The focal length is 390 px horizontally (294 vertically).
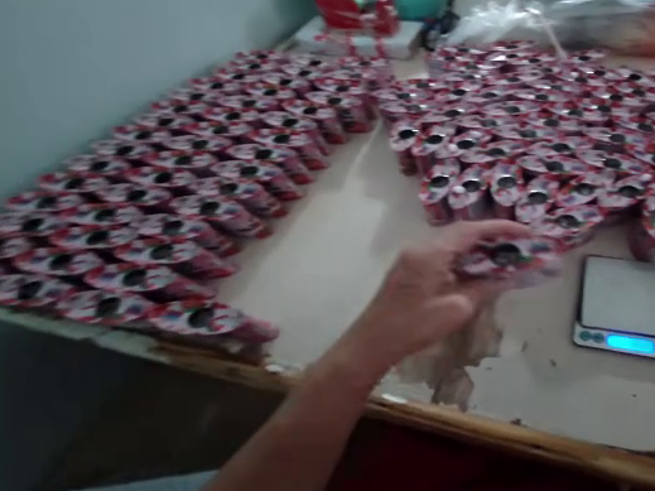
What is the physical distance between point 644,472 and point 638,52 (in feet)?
2.76

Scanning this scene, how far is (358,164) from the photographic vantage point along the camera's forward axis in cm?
58.9

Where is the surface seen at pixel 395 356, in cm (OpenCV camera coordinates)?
(4.2, 9.1, 25.8)

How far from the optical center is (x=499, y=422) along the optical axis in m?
0.34

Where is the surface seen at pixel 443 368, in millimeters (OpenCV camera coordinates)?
(108, 158, 388)

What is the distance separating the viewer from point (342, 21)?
72.4 cm

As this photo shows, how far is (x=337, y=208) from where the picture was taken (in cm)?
55.2

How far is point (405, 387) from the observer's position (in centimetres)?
39.1

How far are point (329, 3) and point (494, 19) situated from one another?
30.3 cm

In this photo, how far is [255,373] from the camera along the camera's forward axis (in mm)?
464

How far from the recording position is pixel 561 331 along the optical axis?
0.35 m

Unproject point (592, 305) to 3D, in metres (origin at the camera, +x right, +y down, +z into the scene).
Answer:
(0.255, 0.088, 0.346)

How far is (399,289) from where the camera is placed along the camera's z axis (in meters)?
0.26

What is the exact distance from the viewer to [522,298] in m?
0.38
